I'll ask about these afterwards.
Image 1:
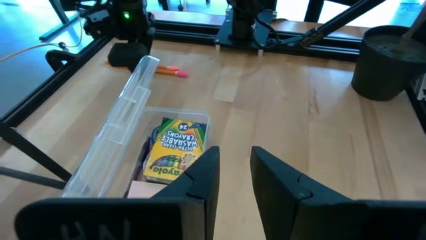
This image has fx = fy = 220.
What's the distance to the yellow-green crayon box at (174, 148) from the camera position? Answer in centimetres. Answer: The camera's distance to the yellow-green crayon box at (174, 148) comes out to 30.7 cm.
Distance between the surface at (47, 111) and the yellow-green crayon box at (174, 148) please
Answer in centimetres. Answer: A straight line from the surface at (47, 111) to the yellow-green crayon box at (174, 148) would be 30.3 cm long.
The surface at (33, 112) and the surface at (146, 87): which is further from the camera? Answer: Ranking the surface at (33, 112) and the surface at (146, 87) by depth, the farther comes out as the surface at (33, 112).
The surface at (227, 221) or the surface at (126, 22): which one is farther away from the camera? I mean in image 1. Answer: Checking the surface at (227, 221) against the surface at (126, 22), the farther from the camera turns out to be the surface at (126, 22).
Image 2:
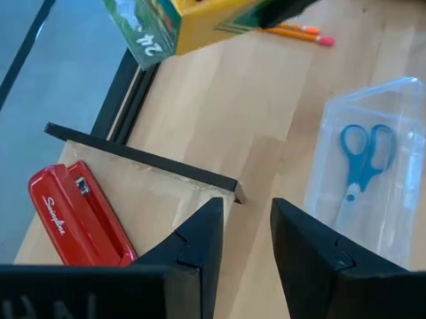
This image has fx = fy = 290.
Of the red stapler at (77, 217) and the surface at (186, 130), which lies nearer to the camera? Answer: Between the red stapler at (77, 217) and the surface at (186, 130), the one that comes first in depth is the red stapler at (77, 217).
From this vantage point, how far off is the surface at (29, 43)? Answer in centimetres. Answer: The camera's distance to the surface at (29, 43) comes out to 183.1 cm.
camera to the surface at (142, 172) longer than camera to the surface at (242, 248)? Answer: No.
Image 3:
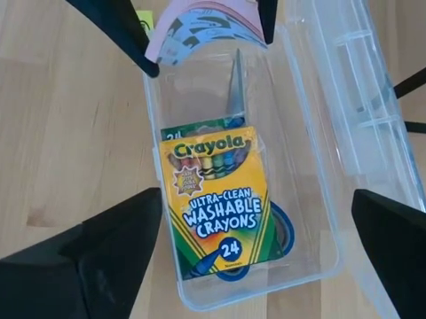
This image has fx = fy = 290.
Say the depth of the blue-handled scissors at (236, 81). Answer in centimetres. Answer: Looking through the camera, the blue-handled scissors at (236, 81) are about 26.8 cm away.
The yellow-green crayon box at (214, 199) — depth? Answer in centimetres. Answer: In this image, the depth of the yellow-green crayon box at (214, 199) is roughly 20.1 cm.
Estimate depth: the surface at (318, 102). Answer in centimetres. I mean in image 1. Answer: The surface at (318, 102) is at a depth of 41.2 cm.
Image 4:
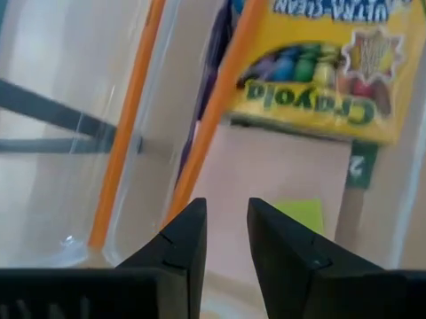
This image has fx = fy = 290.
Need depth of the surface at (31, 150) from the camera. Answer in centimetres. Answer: The camera is separated from the surface at (31, 150) by 22.6 cm.
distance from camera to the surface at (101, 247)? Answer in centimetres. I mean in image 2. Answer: The scene depth at the surface at (101, 247) is 24.2 cm.
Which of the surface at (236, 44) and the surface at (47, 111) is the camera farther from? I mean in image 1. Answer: Of the pair the surface at (236, 44) and the surface at (47, 111), the one farther out is the surface at (236, 44).
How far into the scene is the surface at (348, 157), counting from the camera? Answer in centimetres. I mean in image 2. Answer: The scene depth at the surface at (348, 157) is 41.2 cm.
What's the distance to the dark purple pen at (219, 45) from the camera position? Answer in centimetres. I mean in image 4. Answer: Looking through the camera, the dark purple pen at (219, 45) is about 18.3 cm away.
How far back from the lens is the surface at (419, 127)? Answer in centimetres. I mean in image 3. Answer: The camera is separated from the surface at (419, 127) by 28.8 cm.
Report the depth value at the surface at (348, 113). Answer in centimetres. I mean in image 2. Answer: From the lens, the surface at (348, 113) is about 42.8 cm away.
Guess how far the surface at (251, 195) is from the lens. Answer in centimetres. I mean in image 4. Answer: The camera's distance to the surface at (251, 195) comes out to 15.6 cm.
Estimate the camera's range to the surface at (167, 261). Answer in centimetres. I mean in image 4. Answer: The distance between the lens and the surface at (167, 261) is 6.1 cm.
